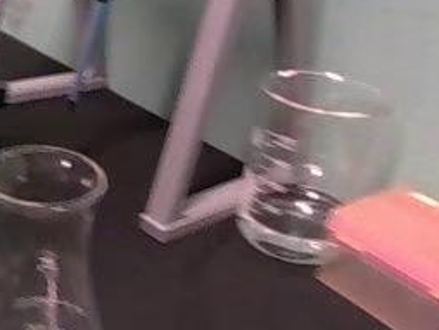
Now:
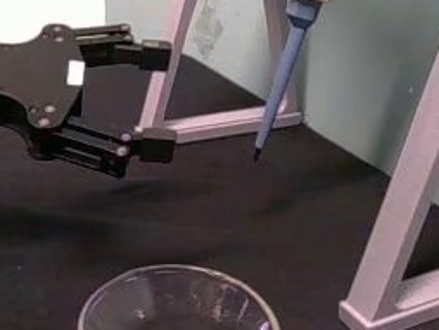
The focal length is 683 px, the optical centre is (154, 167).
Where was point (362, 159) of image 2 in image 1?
[152, 113]
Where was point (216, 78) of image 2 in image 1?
[27, 48]
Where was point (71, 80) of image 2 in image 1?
out of view
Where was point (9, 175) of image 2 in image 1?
out of view
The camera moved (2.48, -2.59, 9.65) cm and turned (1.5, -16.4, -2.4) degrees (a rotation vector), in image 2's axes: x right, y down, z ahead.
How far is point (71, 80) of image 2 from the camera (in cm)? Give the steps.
In image 1: out of view, so can't triangulate
Depth ~ 36.6 cm
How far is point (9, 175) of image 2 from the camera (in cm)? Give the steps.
In image 1: out of view, so can't triangulate
Depth ~ 54.3 cm
